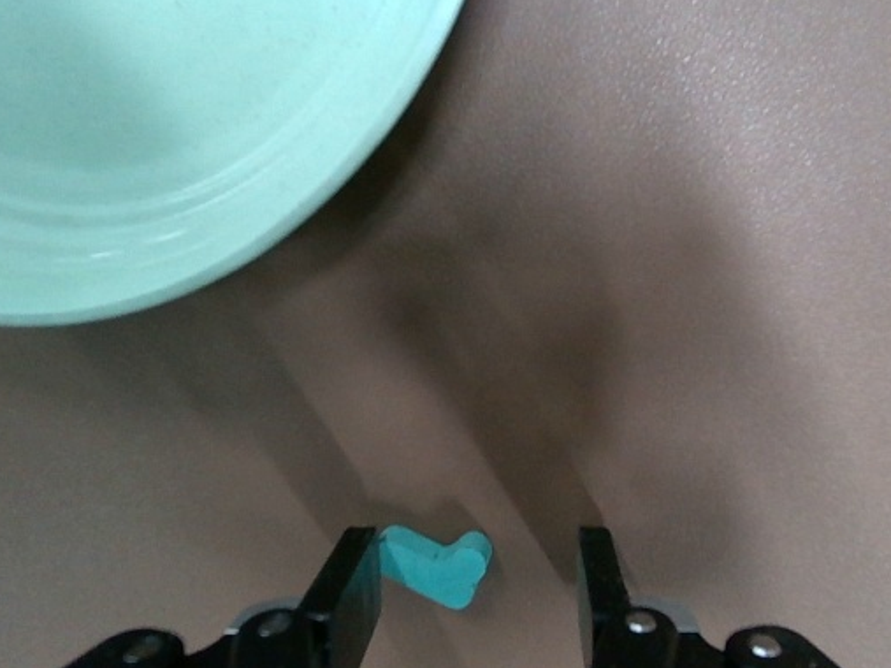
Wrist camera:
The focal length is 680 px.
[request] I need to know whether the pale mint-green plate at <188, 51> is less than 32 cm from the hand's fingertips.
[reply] Yes
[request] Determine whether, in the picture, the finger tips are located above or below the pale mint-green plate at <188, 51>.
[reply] Below
